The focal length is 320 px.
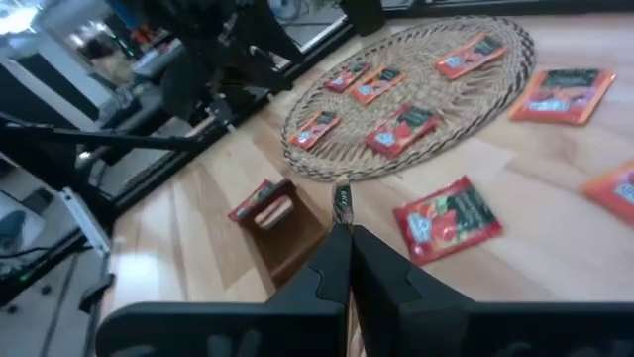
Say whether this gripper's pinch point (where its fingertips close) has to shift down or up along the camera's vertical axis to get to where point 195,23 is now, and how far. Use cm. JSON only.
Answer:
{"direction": "up", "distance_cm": 15.6}

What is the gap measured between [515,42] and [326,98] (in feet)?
0.93

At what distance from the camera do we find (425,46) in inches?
20.25

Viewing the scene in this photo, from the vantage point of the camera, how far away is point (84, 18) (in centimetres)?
373.7

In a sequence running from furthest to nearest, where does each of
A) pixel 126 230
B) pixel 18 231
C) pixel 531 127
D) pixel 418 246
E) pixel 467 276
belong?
1. pixel 18 231
2. pixel 126 230
3. pixel 531 127
4. pixel 418 246
5. pixel 467 276

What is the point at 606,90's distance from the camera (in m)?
0.29

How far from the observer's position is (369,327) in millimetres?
81

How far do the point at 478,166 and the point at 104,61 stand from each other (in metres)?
4.30

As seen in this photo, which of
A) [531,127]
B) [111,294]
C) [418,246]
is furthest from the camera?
[111,294]

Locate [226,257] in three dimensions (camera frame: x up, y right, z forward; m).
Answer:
(-0.094, -0.116, 0.398)

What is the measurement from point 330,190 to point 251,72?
0.532 ft

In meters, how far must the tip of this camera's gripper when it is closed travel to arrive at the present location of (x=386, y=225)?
0.21

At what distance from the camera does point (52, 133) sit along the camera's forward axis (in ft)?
1.83

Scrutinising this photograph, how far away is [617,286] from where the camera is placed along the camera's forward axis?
0.19 meters

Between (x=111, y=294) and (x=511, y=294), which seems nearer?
(x=511, y=294)

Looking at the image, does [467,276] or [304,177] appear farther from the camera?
[304,177]

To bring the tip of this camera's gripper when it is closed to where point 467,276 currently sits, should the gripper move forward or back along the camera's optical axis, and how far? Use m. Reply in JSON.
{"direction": "forward", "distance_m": 0.132}

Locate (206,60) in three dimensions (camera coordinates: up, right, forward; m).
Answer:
(0.103, -0.098, 0.275)

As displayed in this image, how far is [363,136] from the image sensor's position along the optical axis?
0.43 meters

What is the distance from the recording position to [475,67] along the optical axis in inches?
15.87

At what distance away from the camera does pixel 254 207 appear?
1.078 ft

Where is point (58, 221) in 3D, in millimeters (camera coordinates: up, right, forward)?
(-368, -2399, 2929)

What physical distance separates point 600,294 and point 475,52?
1.074ft

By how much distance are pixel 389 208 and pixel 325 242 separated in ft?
0.80

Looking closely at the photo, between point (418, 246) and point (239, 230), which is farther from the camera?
point (239, 230)

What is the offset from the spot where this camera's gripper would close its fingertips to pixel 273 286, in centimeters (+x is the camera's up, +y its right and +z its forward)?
(-6.7, -4.9, 15.5)

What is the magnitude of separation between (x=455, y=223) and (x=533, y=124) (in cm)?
13.3
